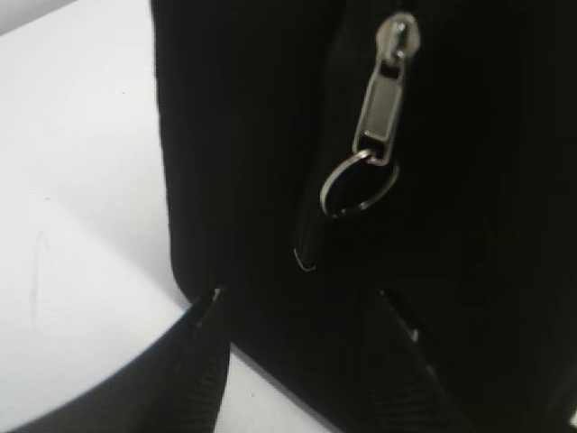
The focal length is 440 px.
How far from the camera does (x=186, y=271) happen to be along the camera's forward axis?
0.195 metres

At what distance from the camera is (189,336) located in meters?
0.090

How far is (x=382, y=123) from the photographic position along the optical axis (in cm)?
11.7

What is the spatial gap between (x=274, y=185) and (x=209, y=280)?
0.062 meters

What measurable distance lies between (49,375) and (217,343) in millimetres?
129

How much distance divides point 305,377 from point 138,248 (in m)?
0.109

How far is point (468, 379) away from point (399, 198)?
65mm

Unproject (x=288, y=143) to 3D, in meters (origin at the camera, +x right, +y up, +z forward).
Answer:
(0.000, 0.018, 0.138)

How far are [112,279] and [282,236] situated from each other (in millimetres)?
107

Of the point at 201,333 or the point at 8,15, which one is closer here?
the point at 201,333

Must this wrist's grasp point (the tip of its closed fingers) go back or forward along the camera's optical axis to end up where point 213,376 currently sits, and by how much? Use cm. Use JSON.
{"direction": "back", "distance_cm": 2.1}

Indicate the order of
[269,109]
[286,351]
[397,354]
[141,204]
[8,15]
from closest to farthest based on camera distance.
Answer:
1. [397,354]
2. [269,109]
3. [286,351]
4. [141,204]
5. [8,15]

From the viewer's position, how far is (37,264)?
225 millimetres

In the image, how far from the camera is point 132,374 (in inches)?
3.02

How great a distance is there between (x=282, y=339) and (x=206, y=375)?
94 millimetres

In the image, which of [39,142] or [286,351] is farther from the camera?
[39,142]

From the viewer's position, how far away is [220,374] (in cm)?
10.7

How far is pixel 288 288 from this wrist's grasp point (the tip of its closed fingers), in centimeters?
5.0

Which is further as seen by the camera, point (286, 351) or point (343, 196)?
point (286, 351)

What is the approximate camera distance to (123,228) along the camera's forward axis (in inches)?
9.41

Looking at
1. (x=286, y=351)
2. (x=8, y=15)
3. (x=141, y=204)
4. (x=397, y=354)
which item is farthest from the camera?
(x=8, y=15)

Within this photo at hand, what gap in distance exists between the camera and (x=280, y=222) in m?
0.156

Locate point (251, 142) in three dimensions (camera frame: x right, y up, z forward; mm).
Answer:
(-12, 19, 140)

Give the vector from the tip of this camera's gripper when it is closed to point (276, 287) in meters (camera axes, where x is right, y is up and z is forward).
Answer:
(-0.007, -0.002, 0.052)

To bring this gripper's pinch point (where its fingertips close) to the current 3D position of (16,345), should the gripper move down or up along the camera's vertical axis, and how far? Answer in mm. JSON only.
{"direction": "down", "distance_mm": 32}

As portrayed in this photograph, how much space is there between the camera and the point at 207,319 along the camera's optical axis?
0.097 meters

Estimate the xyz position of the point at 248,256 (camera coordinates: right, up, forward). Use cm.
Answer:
(-1.5, -2.1, 17.0)
